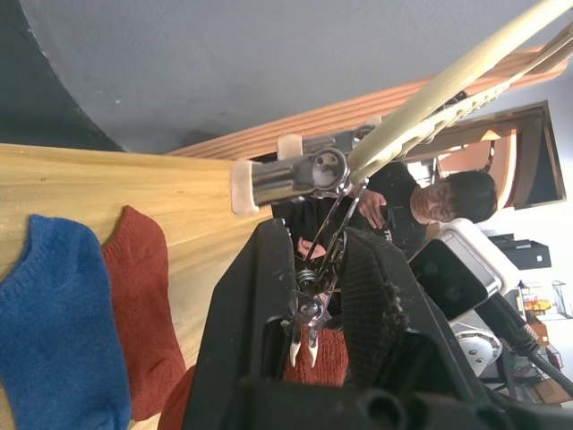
- How far into the scene is the end clip at (315, 270), counting from the camera, in inches? Digits only.
= 4.2
- distance from point (120, 279) to the end clip at (315, 270), in inches? Digits only.
= 10.6
- Need depth of point (530, 336) from the camera. Use inches. Digits only.
= 6.9
- Camera distance of point (132, 382), in inches? Digits only.
= 11.8
- How far away does point (468, 238) sit from the point where this was shot, in inches? Digits only.
= 6.9
